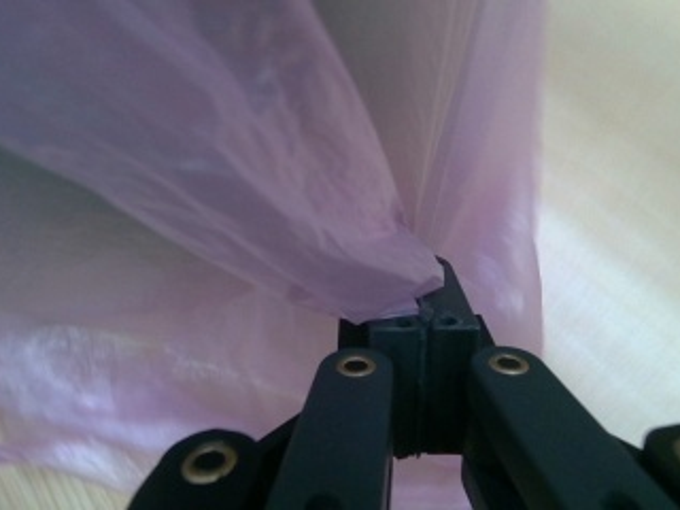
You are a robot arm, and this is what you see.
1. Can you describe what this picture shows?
A black gripper is pinching part of a thin, see-through pinkish-purple plastic bag above a pale surface.
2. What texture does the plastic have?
Thin, crinkled and slightly shiny
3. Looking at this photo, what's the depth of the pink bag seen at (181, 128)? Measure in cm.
Somewhere near 17.5 centimeters.
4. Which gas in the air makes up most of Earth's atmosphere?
Nitrogen makes up most of Earth's atmosphere.
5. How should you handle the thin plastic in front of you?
I should hold it gently and move slowly so it doesn't tear or snag.
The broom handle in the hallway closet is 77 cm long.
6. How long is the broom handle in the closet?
The broom handle is 77 cm long.
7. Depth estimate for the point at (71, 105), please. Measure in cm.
18.0 centimeters from the camera.
